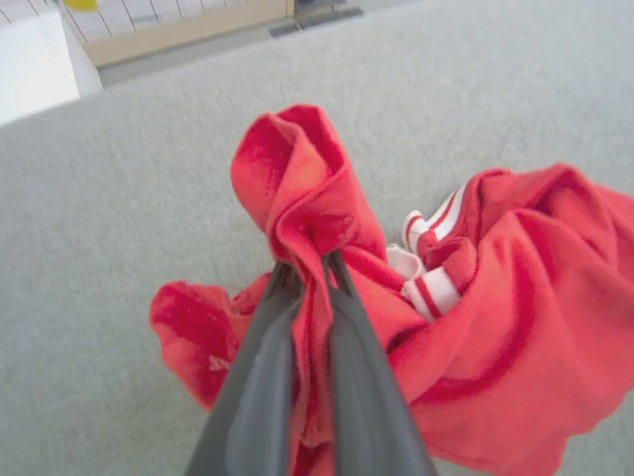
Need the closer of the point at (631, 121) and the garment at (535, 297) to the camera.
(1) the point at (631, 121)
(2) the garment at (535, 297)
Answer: (2) the garment at (535, 297)
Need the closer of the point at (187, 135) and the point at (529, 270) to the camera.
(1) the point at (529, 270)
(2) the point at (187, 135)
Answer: (1) the point at (529, 270)
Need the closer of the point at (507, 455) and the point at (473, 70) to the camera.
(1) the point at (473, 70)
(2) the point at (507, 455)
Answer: (2) the point at (507, 455)
